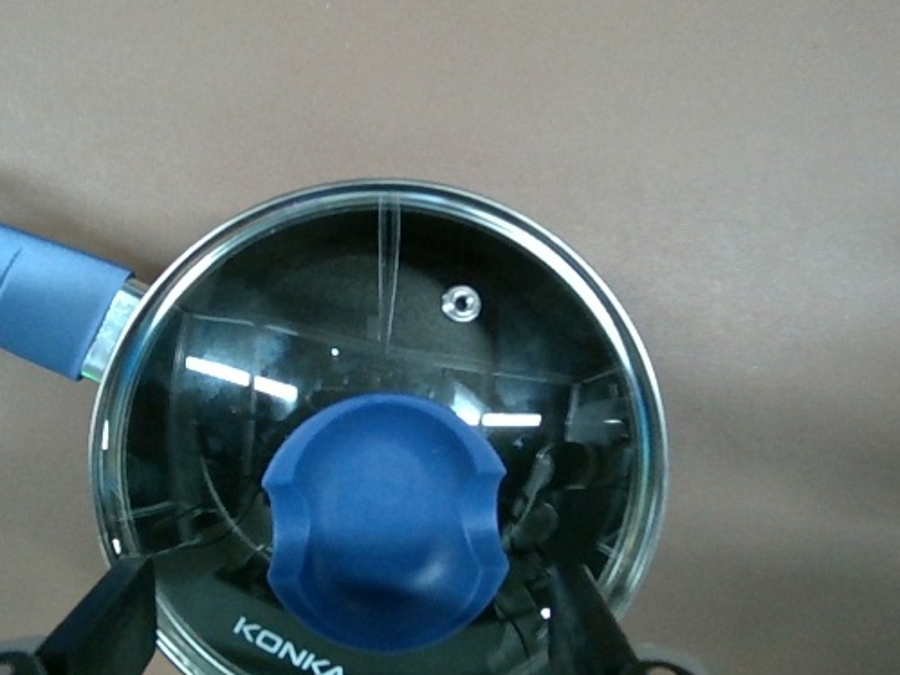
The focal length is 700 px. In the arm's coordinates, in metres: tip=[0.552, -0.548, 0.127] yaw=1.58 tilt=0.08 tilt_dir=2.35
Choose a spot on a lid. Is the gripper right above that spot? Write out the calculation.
Lid: pixel (345, 296)
Where the gripper would land: (353, 605)
Error right in the image ~ 0.000 m
Error up in the image ~ 0.074 m
Image right, in the arm's axes = (cos(yaw), sin(yaw)) = (cos(1.58), sin(1.58)) = (-0.009, 1.000)
Image up, in the arm's axes = (-sin(yaw), cos(yaw)) = (-1.000, -0.009)
Move = error right * image right + error up * image up = 0.000 * (-0.009, 1.000) + 0.074 * (-1.000, -0.009) = (-0.074, -0.001) m
Target = tip + move = (0.552, -0.548) + (-0.074, -0.001) = (0.478, -0.549) m
Distance to move = sqrt((-0.074)**2 + (-0.001)**2) = 0.074 m
Lined up (within 0.02 m)? 0.074 >= 0.02, so no
